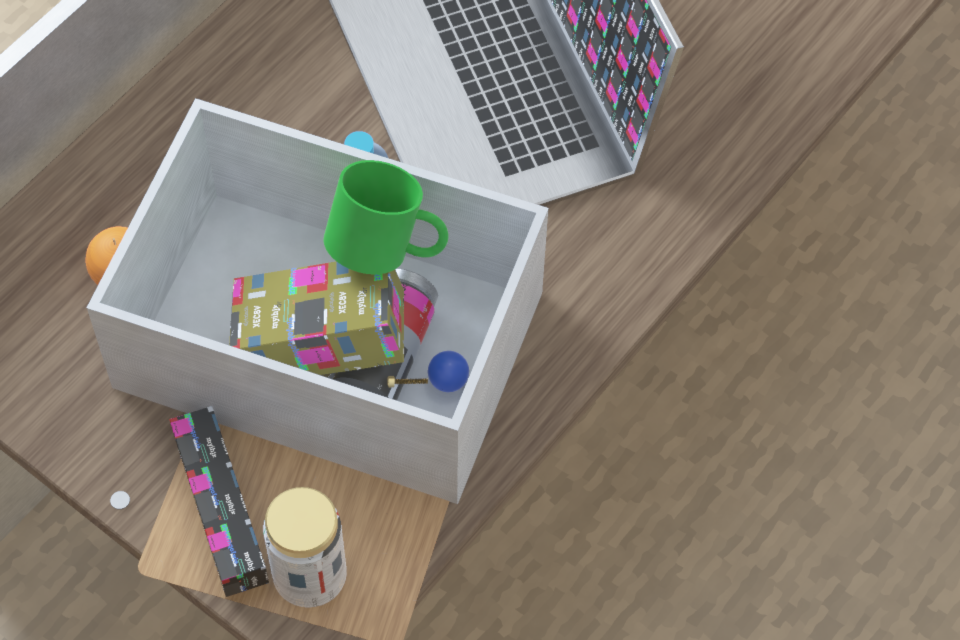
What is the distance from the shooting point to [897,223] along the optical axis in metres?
3.047

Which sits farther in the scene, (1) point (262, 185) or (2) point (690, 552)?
(2) point (690, 552)

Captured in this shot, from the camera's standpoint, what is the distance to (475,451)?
6.873 feet

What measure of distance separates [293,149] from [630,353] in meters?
0.411

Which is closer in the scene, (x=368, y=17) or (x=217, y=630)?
(x=368, y=17)

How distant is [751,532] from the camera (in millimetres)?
2808

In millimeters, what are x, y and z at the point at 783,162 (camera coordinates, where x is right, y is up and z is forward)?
(334, 173, 2291)

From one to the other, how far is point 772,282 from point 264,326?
113.8 cm

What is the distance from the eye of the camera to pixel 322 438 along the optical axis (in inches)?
81.42

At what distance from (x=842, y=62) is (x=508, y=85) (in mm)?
382

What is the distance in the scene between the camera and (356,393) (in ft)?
6.424

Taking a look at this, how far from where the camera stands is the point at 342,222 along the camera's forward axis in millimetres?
2021

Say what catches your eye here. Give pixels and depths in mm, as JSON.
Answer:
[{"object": "box", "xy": [320, 318], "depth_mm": 2045}, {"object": "bolt", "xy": [405, 381], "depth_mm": 2081}]

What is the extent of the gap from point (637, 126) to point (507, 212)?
0.757 ft

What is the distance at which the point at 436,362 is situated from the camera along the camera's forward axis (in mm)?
2120

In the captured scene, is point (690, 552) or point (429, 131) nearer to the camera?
point (429, 131)

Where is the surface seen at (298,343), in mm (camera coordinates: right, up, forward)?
(-178, -23, 2040)

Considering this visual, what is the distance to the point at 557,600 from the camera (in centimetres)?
275.8
